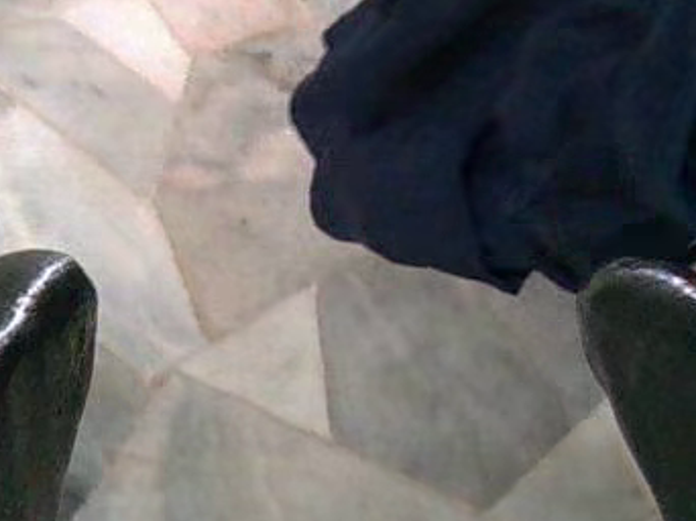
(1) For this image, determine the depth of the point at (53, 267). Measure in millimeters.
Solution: The camera is 90 mm from the point at (53, 267).
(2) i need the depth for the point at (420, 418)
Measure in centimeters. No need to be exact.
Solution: Looks like 89 cm.
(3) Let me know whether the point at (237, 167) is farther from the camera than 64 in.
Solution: no
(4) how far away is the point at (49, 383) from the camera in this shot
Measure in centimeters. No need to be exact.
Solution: About 8 cm from the camera.
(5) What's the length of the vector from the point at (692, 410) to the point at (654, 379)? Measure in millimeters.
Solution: Around 8 mm.
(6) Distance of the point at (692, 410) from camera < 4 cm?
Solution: no
